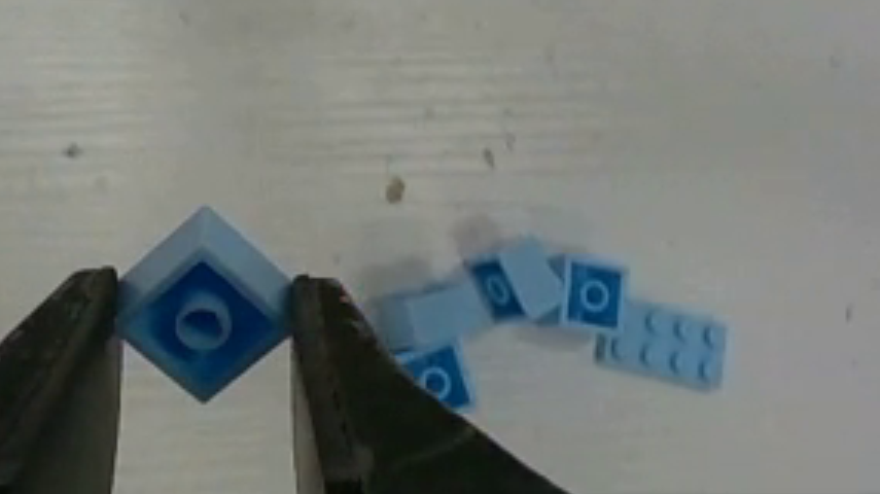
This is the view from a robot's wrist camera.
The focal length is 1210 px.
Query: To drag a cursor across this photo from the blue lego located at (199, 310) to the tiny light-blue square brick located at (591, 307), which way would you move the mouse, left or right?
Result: right
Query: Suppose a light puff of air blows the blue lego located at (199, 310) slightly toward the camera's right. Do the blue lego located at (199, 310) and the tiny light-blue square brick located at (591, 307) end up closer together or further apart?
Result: closer together
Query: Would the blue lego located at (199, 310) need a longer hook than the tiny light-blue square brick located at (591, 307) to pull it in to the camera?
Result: no
